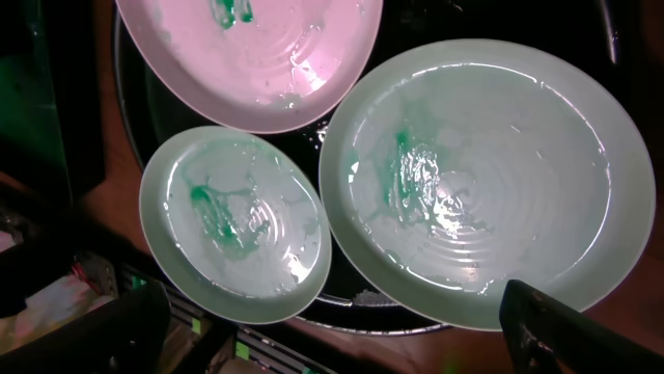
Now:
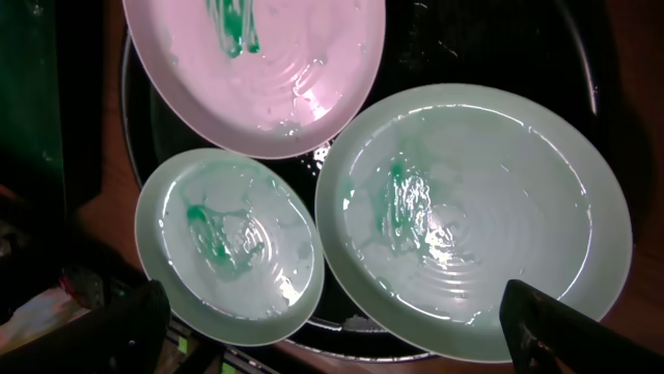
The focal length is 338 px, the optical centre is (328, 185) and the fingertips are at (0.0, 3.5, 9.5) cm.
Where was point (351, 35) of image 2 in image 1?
out of view
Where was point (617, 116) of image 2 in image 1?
[639, 65]
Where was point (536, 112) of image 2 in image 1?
[549, 65]
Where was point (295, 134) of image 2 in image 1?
[295, 106]
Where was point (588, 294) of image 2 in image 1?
[605, 259]
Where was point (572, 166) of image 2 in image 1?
[589, 122]
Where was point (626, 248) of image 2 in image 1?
[648, 207]
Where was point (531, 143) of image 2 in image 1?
[544, 100]
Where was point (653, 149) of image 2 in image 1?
out of view
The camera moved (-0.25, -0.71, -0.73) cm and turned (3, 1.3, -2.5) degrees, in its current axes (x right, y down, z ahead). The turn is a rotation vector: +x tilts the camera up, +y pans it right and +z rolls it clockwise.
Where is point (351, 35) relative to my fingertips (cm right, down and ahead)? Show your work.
Match in image 1: out of view, so can't triangulate
Depth by eye ≈ 21.2 cm
Right of the camera = (x - centre x) * depth / focal length = (351 - 328) * 21.2 / 338 = 1.4 cm
Down from the camera = (y - centre y) * depth / focal length = (35 - 185) * 21.2 / 338 = -9.4 cm
Offset = (right, down, depth) - fingertips = (1.4, -9.4, 21.2) - (0.0, 3.5, 9.5) = (1.4, -12.9, 11.7) cm
If I closed now, would that point be between the fingertips? no
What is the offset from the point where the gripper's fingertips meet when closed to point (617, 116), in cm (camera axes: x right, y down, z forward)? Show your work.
Match in image 1: (639, 65)
Lens distortion: small
Corrected for the turn = (639, 65) rotated by (-3, -1.3, 2.5) degrees = (625, 100)
Shift in y = 100 - 116 = -16 px
Pixels from centre = 100 - 185 = -85 px
Depth = (focal length * move down - pixels from centre * move ahead) / shift = (338 * (-0.71) - (-85) * (-0.73)) / (-16) = (-239.98 - 62.05) / (-16) = -302.03 / (-16) = 18.9 cm
Right of the camera ≈ 16.4 cm
Down from the camera ≈ -3.9 cm
Offset = (right, down, depth) - fingertips = (16.4, -3.9, 18.9) - (0.0, 3.5, 9.5) = (16.4, -7.4, 9.4) cm
If I closed now, would that point be between the fingertips? no
